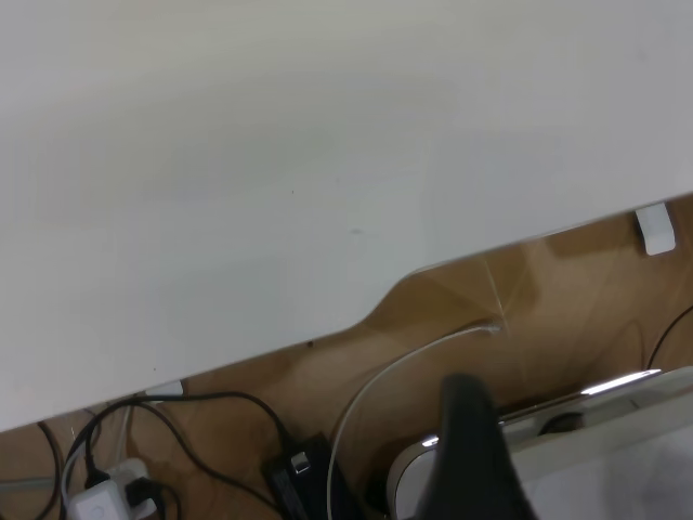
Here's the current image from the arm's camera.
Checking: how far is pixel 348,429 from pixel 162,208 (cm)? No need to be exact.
Around 96 cm.
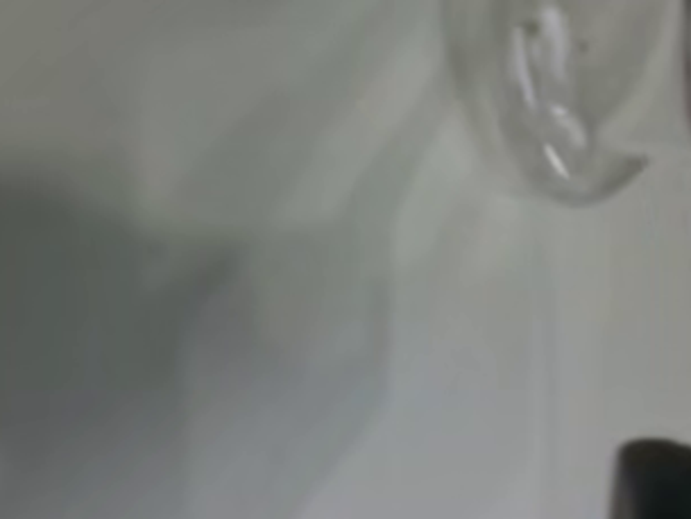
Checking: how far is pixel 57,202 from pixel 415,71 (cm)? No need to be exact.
Around 5 cm.
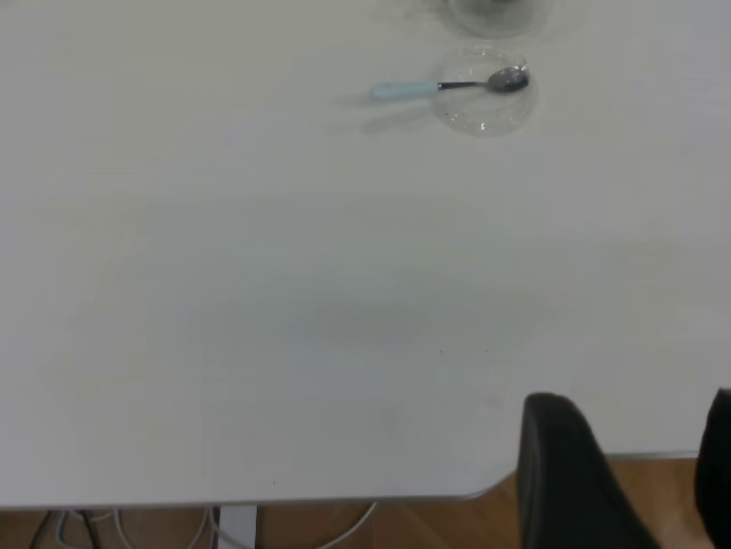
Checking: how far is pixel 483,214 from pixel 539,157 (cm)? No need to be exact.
Around 7 cm.
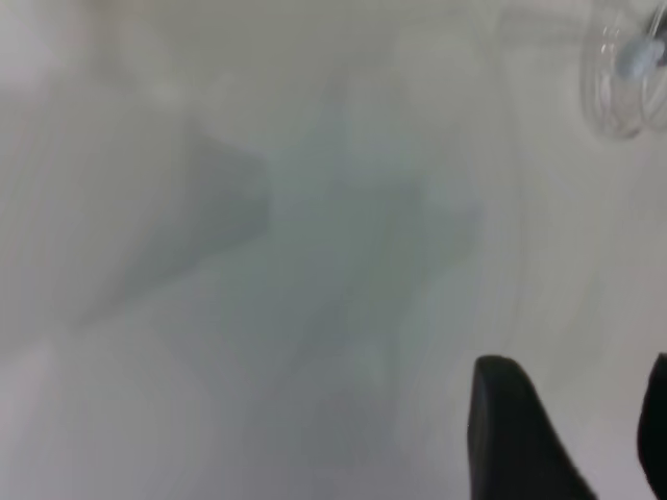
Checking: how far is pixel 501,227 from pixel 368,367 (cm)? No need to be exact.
Around 9 cm.
